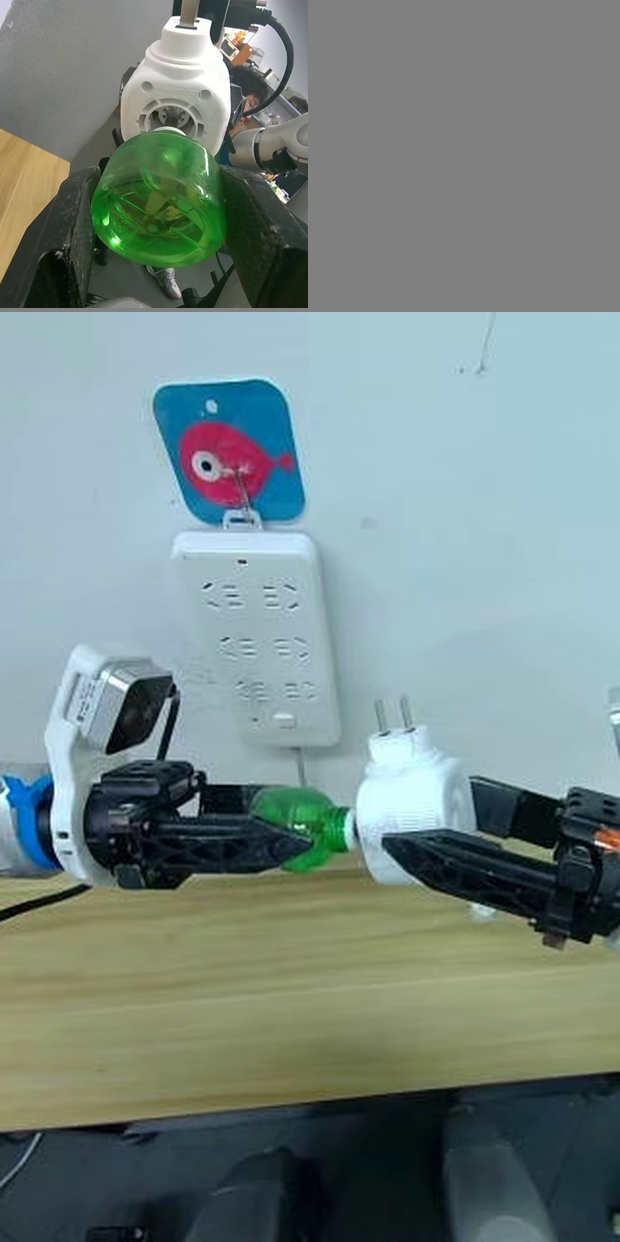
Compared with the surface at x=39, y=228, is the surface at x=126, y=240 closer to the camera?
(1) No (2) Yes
(1)
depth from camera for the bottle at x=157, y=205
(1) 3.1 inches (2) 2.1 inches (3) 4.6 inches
(1)
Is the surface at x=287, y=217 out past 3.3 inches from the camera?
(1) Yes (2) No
(2)
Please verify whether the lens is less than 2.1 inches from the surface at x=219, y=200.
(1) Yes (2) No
(2)
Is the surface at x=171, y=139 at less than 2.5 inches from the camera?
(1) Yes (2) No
(2)
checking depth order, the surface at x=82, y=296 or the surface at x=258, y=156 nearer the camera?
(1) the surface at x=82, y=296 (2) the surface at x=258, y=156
(1)
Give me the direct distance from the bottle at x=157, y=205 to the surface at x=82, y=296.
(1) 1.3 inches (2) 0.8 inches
(1)
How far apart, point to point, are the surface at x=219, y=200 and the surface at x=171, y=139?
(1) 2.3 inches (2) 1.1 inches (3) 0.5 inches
(2)
